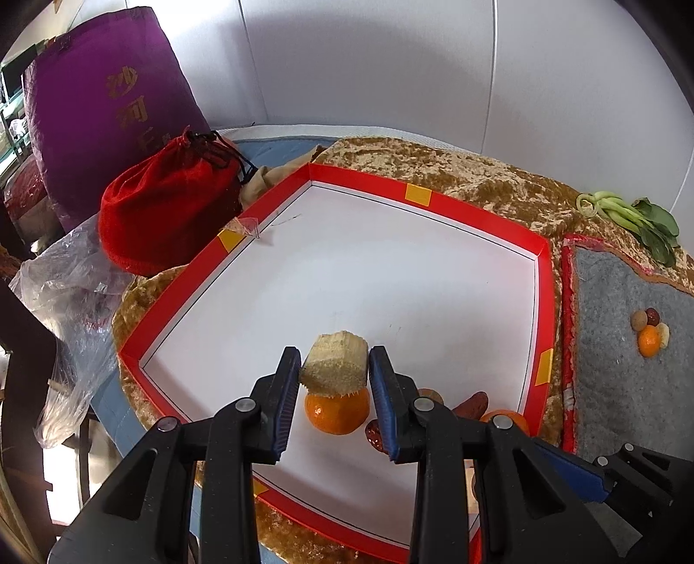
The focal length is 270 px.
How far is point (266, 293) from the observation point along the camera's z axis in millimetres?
201

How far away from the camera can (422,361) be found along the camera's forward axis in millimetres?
159

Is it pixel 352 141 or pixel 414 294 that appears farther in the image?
pixel 352 141

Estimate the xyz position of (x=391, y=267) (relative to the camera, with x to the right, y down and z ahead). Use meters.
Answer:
(0.045, -0.013, 0.209)

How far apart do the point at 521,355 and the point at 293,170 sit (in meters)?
0.268

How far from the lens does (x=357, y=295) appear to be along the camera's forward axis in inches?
7.64

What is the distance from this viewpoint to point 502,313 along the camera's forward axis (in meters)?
0.175

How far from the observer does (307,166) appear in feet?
0.894

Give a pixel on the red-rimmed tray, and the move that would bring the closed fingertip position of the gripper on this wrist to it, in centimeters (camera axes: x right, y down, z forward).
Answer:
(433, 197), offset (9.4, -11.6, 10.0)

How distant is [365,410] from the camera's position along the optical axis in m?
0.127

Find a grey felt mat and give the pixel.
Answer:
[629,390]

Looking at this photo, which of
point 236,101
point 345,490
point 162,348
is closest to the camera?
point 345,490

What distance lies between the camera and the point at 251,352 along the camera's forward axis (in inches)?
6.72

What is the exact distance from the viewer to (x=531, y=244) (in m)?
0.198

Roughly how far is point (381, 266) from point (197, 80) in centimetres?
57.8

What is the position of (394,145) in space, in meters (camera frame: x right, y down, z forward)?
(0.081, -0.184, 0.314)

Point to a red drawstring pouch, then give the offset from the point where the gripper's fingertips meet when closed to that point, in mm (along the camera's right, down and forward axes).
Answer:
[169, 208], offset (-142, -100, 63)

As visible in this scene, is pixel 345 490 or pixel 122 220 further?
pixel 122 220

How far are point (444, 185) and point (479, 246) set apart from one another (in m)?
0.090

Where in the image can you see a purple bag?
[108, 108]

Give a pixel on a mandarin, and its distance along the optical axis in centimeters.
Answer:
(336, 412), 12.0 centimeters

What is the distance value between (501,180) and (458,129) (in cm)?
11.8
